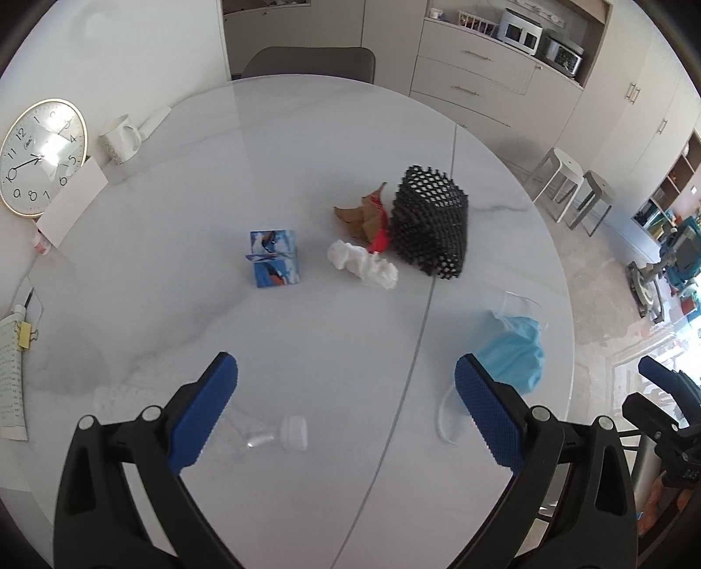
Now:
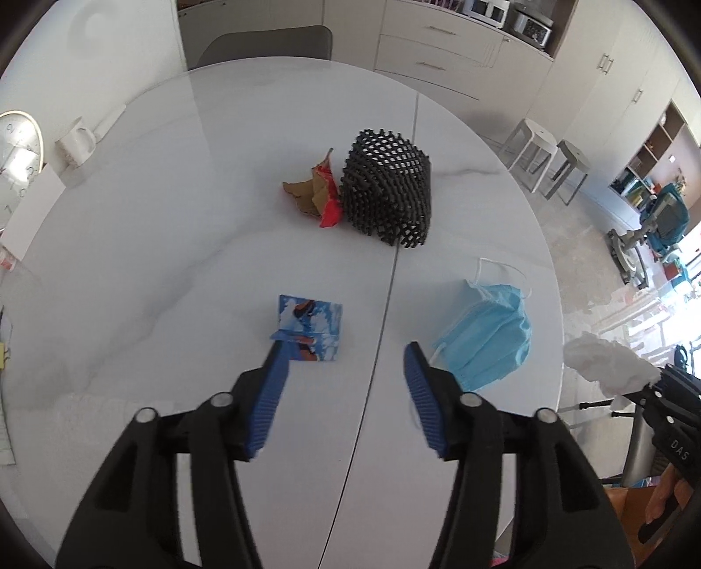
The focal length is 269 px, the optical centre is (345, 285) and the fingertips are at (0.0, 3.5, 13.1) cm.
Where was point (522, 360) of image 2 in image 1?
[534, 385]
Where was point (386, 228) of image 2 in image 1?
[425, 259]
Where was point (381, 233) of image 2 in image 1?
[421, 262]
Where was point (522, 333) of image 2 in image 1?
[536, 361]
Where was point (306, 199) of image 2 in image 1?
[355, 225]
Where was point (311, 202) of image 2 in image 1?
[361, 229]
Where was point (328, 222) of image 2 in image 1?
[377, 249]
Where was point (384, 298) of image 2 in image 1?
[420, 324]
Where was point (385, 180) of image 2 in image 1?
[431, 217]
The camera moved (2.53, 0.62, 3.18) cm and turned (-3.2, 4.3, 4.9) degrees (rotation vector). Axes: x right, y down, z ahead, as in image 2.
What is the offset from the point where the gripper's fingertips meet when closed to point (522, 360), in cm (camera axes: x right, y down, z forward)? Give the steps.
In image 1: (534, 385)
Lens distortion: too large to triangulate
Depth ≈ 19.6 cm
Right of the camera ≈ 15.8 cm
Down from the camera ≈ 6.7 cm
From the fingertips = (right, down, depth) - fingertips = (15.8, 6.7, 19.6) - (0.0, 3.5, 13.1) = (15.8, 3.2, 6.5) cm
Would closing now pinch that exact spot? no
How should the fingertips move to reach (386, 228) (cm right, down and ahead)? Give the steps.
In image 1: (425, 259)
Lens distortion: too large to triangulate
Depth ≈ 26.9 cm
Right of the camera = (x - centre x) * depth / focal length = (386 - 345) * 26.9 / 269 = 4.1 cm
Down from the camera = (y - centre y) * depth / focal length = (228 - 285) * 26.9 / 269 = -5.7 cm
From the fingertips = (right, down, depth) - fingertips = (4.1, -5.7, 26.9) - (0.0, 3.5, 13.1) = (4.1, -9.2, 13.8) cm
Would closing now pinch that exact spot? no
